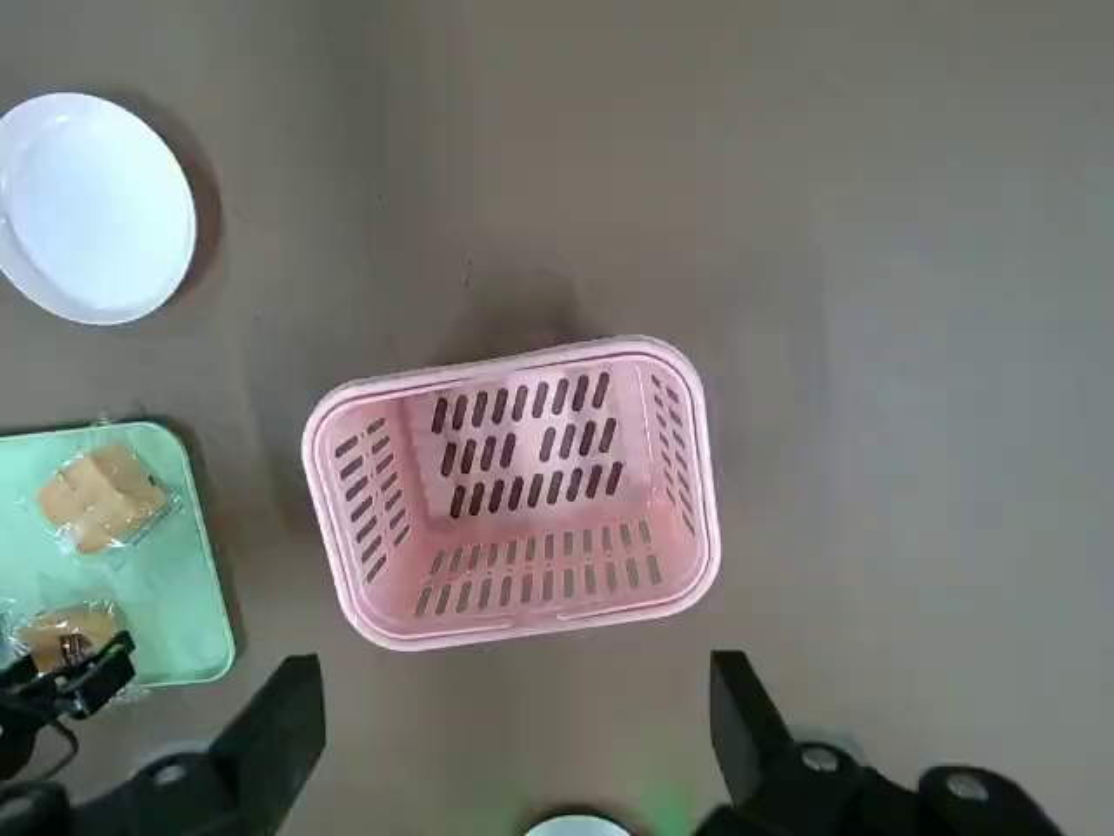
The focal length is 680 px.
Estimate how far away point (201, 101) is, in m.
0.552
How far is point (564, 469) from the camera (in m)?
0.617
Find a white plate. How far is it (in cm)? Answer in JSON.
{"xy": [98, 222], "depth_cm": 57.5}
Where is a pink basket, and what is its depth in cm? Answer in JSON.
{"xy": [528, 495], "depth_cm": 62.4}
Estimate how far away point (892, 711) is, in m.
0.662
